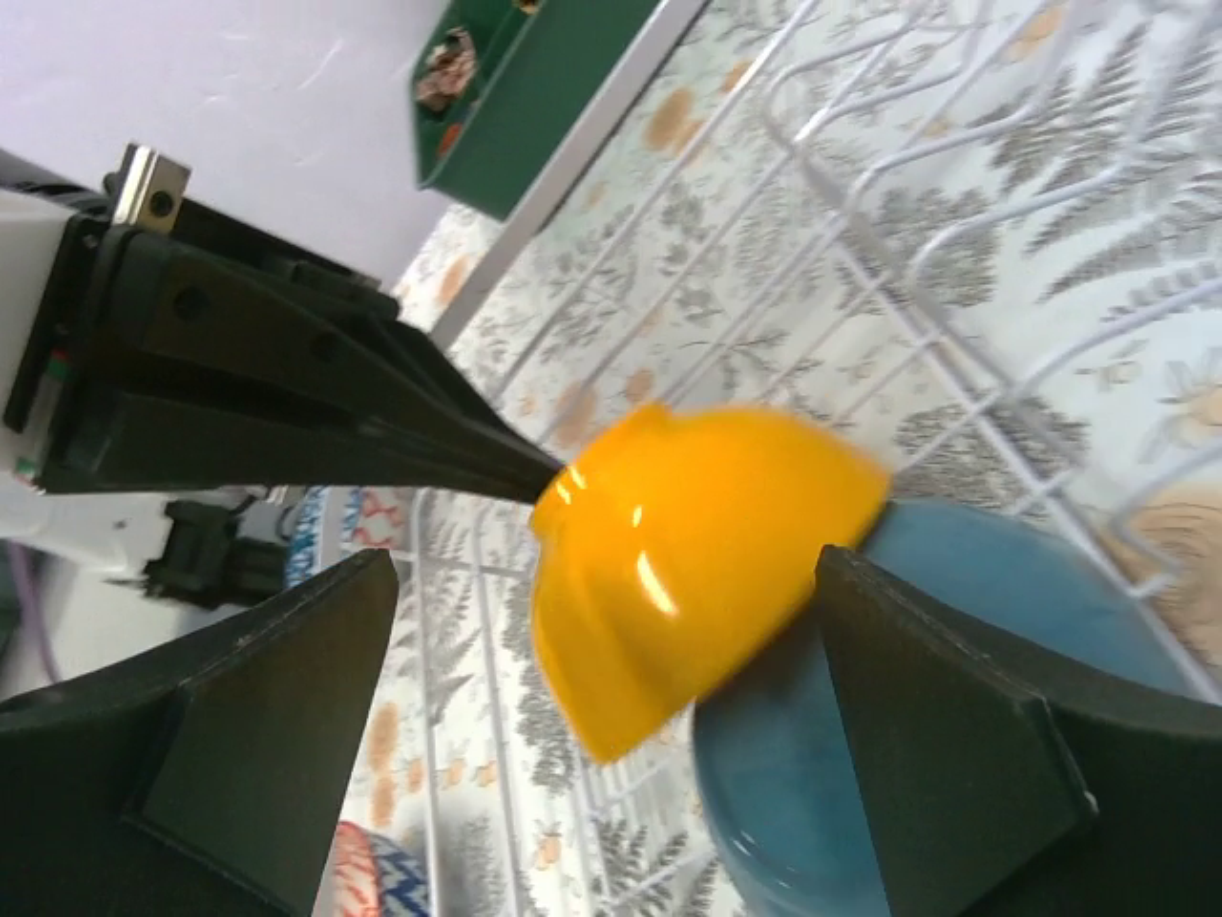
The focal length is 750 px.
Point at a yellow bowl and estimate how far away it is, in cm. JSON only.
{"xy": [684, 530], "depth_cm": 16.1}
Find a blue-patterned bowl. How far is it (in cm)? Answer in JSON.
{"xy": [774, 763], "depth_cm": 16.5}
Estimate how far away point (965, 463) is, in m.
0.227
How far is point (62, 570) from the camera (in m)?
2.335
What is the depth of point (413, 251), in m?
0.793
